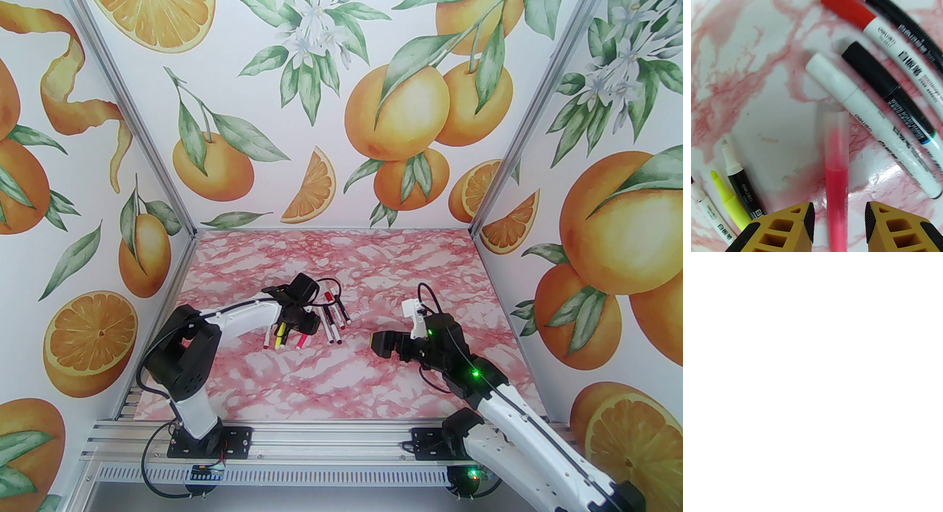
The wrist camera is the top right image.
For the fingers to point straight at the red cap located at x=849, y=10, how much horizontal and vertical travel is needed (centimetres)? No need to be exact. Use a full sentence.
Aiming the tool tip at the red cap located at x=849, y=10 without moving forward requires 1 centimeter right and 11 centimeters up.
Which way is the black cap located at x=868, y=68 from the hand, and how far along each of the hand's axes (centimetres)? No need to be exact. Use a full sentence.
The move that takes the tool tip to the black cap located at x=868, y=68, in its own frame, is 2 centimeters right, 7 centimeters up and 4 centimeters forward.
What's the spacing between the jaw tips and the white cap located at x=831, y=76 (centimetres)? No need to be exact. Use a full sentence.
From the end effector fingertips to the white cap located at x=831, y=76 it is 7 centimeters.
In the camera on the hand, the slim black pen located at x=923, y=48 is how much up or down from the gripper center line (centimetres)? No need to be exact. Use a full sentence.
In the wrist camera image, the vertical offset of the slim black pen located at x=923, y=48 from the gripper's pointing line is 9 centimeters up.
